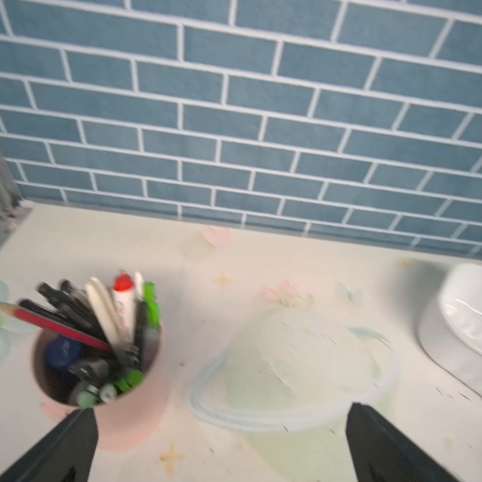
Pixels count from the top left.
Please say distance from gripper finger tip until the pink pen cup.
About 143 millimetres
